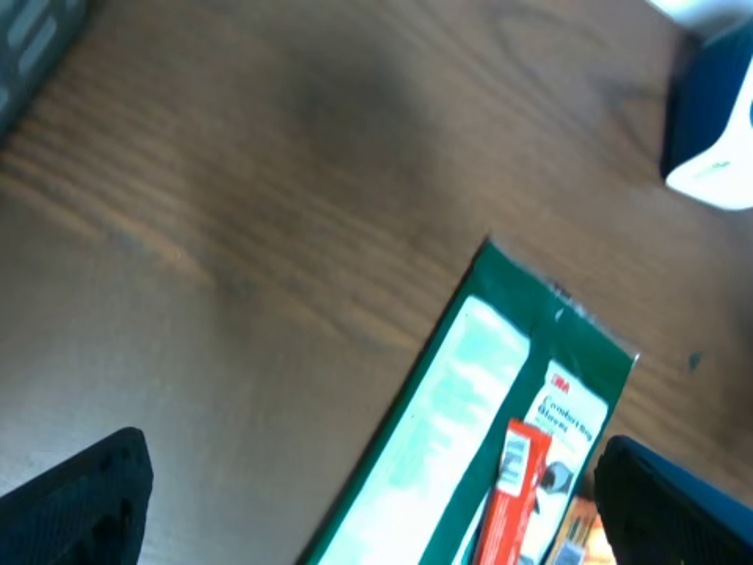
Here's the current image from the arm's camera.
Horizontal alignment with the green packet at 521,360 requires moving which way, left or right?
Right
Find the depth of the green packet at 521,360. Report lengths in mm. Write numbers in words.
Three hundred seventeen millimetres
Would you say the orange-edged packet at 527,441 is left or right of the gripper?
Right
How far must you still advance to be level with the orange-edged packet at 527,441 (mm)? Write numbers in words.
One hundred sixty-two millimetres
